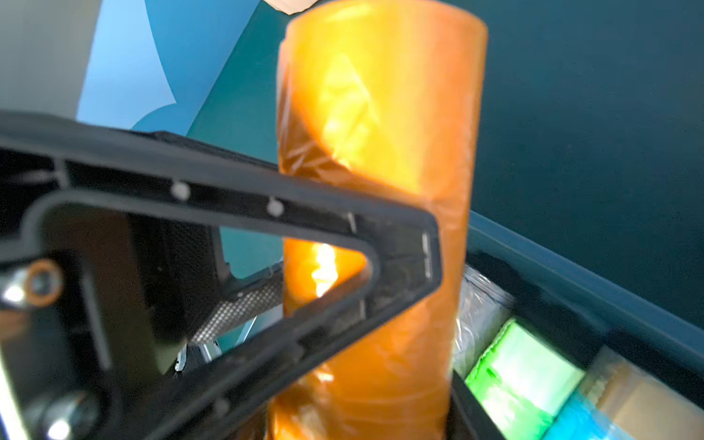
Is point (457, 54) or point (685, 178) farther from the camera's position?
point (685, 178)

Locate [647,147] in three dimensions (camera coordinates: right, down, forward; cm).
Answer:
(17.8, -4.1, 19.9)

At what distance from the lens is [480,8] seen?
27.8 centimetres

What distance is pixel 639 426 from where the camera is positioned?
0.466 feet

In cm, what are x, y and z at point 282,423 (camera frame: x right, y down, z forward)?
(-1.7, 4.7, 7.8)

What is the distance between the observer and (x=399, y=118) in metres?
0.06

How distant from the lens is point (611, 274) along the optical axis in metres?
0.19

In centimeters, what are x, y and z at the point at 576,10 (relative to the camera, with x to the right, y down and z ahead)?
(16.3, -14.3, 23.7)

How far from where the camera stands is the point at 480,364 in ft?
0.60

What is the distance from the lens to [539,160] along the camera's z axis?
0.750 ft

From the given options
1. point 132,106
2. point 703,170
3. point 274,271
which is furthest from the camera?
point 132,106

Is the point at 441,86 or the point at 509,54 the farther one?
the point at 509,54

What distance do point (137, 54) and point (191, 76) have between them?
0.08 metres

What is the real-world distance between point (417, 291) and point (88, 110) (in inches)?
22.97

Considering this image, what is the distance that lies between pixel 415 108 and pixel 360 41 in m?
0.02

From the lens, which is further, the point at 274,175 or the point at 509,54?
the point at 509,54

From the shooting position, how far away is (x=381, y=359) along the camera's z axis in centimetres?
7.1

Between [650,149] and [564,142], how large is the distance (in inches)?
1.72

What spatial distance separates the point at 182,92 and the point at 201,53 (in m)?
0.07

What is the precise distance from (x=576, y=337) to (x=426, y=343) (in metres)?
0.17

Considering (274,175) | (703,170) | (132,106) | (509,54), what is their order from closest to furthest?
(274,175) → (703,170) → (509,54) → (132,106)

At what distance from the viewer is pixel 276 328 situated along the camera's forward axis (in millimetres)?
62

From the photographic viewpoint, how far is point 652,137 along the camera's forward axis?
0.20m
